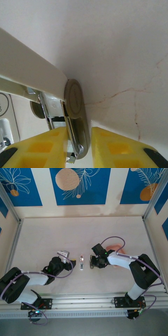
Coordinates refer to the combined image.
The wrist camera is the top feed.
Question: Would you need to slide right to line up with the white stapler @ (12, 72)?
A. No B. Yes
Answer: A

